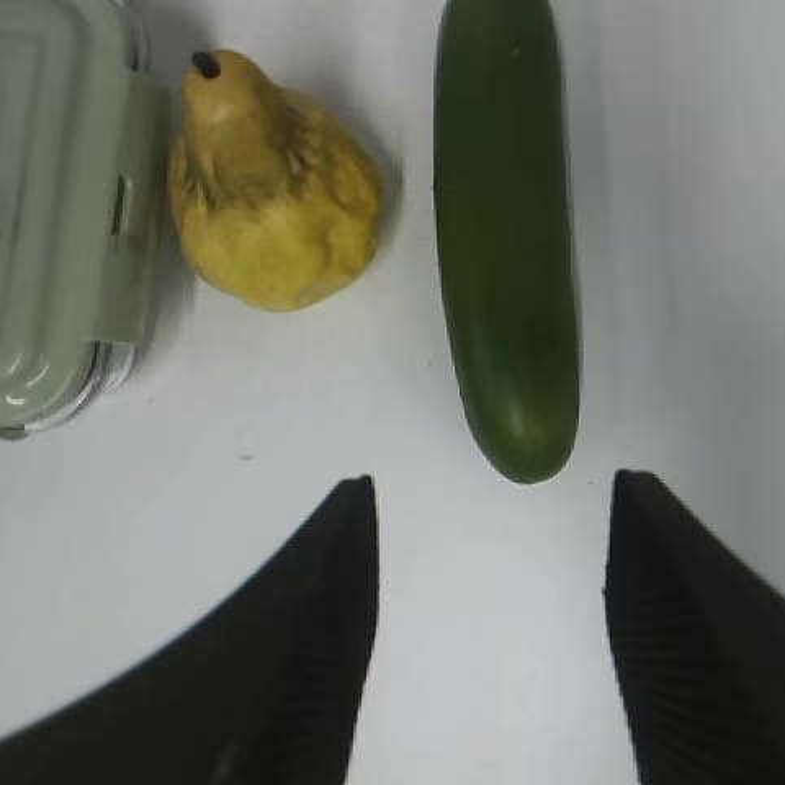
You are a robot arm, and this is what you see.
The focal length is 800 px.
> In the image from the wrist camera, what shift lines the gripper up on the cucumber? Reply in plain English.
The gripper is lined up with the cucumber once it moves 0.7 centimeters right and 0.6 centimeters up.
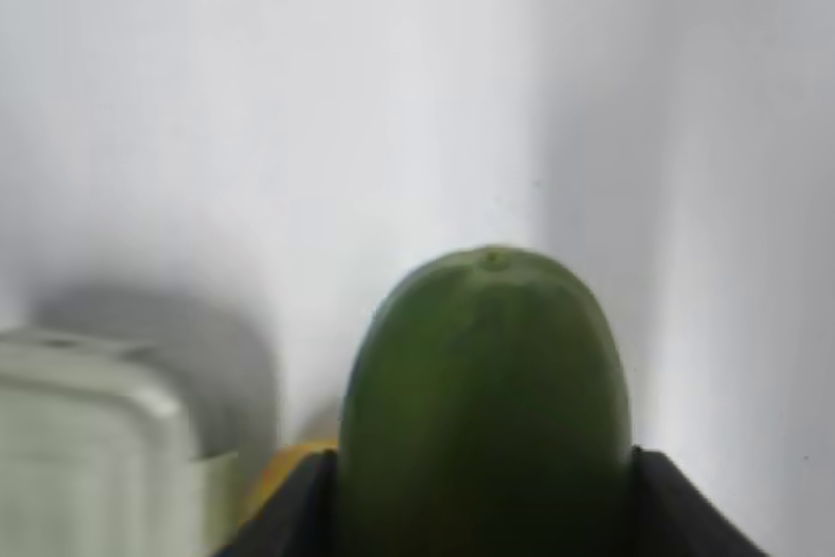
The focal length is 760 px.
> In the image from the wrist camera, what shift lines the gripper up on the cucumber located at (x=484, y=401)? Reply in plain English.
The gripper is lined up with the cucumber located at (x=484, y=401) once it moves 0.0 centimeters right and 2.9 centimeters up.
